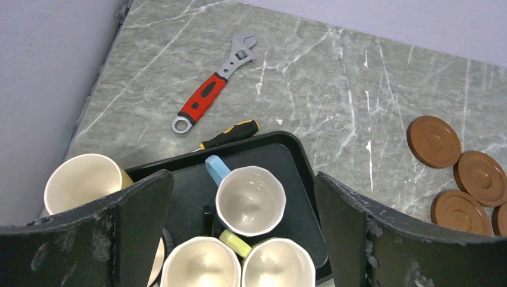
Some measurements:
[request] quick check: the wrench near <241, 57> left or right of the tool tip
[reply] Left.
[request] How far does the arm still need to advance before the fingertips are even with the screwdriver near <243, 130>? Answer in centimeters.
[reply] ~20.7 cm.
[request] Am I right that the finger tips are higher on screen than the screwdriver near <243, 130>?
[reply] No.
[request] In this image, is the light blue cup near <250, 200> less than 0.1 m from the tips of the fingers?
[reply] No.
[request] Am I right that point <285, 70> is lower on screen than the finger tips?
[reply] No.
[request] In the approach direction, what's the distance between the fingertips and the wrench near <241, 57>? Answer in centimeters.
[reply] ~36.5 cm.
